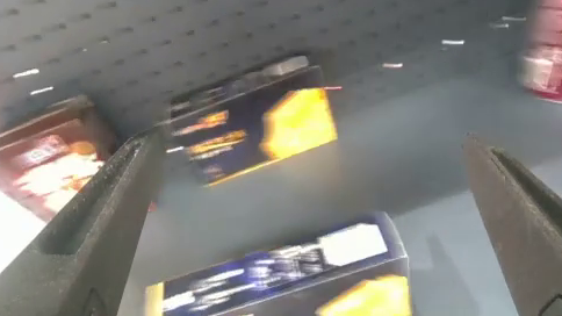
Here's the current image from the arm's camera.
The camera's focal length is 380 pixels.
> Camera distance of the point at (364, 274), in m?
0.233 m.
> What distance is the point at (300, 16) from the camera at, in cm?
38.1 cm.
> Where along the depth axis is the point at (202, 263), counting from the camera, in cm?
38.6 cm.
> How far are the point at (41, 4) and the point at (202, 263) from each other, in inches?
10.9 in.
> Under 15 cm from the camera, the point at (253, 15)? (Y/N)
N.
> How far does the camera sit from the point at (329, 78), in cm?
43.6 cm.
